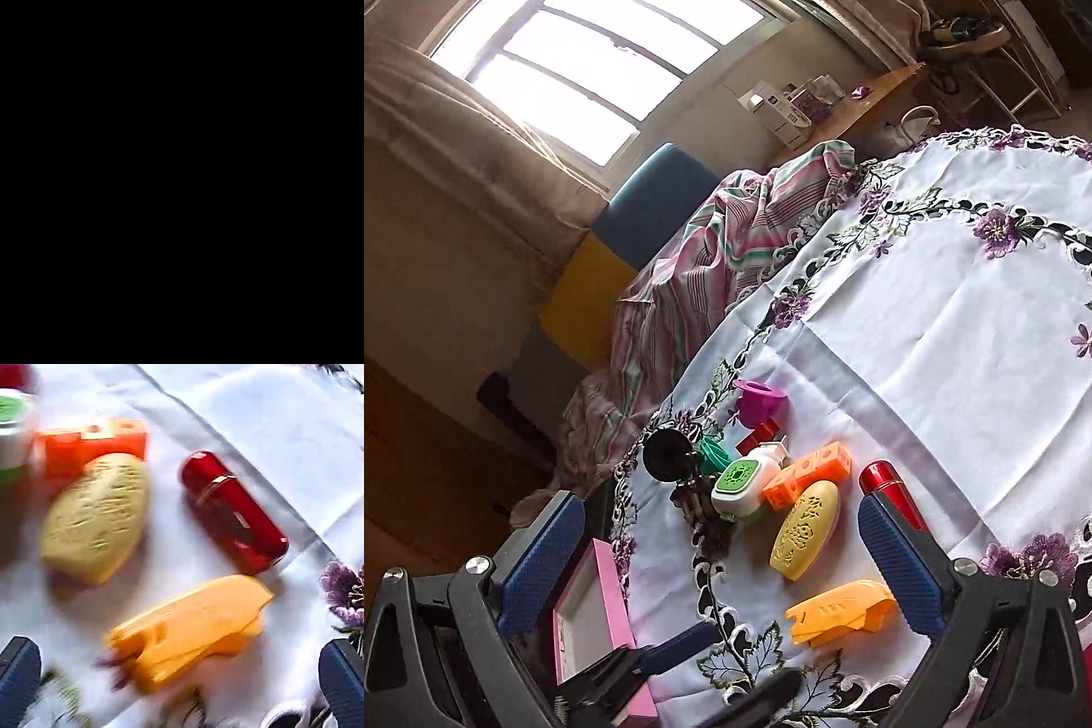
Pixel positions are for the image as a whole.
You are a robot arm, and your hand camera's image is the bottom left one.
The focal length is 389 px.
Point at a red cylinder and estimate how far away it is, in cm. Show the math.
Pixel: (231, 511)
Edge pixels: (185, 461), (272, 565)
Size in pixels = √((272 - 185)² + (565 - 461)²) = 136 px
Actual size ≈ 7.3 cm
Depth = focal length × actual size / size in pixels = 389 × 7.3 / 136 = 20.9 cm
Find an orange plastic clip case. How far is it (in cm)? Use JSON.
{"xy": [190, 631], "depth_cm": 15.0}
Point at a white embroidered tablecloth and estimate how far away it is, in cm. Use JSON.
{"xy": [244, 375], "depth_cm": 30.7}
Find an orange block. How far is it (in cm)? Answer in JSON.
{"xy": [90, 444], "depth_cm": 19.3}
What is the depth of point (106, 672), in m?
0.157
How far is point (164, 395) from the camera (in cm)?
26.3
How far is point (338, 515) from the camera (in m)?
0.243
